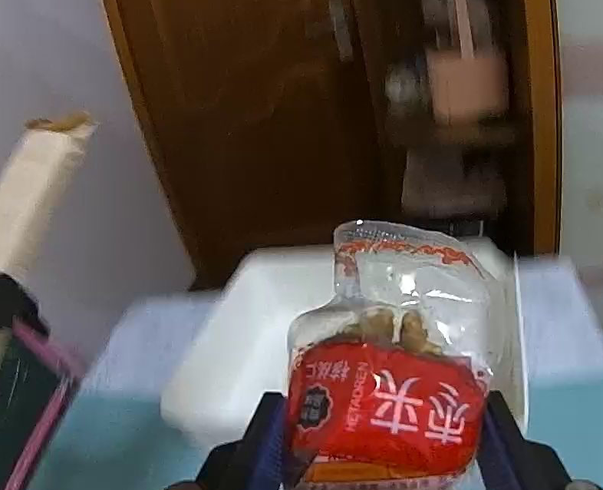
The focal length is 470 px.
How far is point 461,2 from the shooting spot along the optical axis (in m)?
0.85

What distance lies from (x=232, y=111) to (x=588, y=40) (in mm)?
1192

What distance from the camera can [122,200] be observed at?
1559 millimetres

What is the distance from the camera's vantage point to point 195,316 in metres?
0.66

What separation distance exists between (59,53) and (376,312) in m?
1.51

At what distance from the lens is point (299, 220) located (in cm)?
177.9

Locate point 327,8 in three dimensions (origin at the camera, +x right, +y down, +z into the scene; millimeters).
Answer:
(56, -747, 1353)

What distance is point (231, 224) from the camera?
72.99 inches

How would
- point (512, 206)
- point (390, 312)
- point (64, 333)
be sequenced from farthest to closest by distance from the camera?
point (64, 333) → point (512, 206) → point (390, 312)

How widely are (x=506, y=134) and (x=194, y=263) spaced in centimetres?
144.1

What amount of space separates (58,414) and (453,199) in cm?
105.5

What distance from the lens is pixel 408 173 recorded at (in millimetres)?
1370

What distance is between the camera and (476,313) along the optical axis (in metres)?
0.12

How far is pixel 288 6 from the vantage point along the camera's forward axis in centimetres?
137.1

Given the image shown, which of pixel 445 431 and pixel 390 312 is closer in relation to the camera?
pixel 445 431

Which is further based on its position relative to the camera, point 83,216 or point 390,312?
point 83,216

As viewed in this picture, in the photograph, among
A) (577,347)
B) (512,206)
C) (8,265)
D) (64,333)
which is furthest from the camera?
(64,333)

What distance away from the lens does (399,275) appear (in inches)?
5.09

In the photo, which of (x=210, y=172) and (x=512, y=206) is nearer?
(x=512, y=206)

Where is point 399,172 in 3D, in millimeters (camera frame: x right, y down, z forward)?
(328, -249, 1561)

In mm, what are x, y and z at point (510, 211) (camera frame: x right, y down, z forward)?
(529, -92, 1112)

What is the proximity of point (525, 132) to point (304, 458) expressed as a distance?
922 mm

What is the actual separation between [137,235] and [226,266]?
0.45m
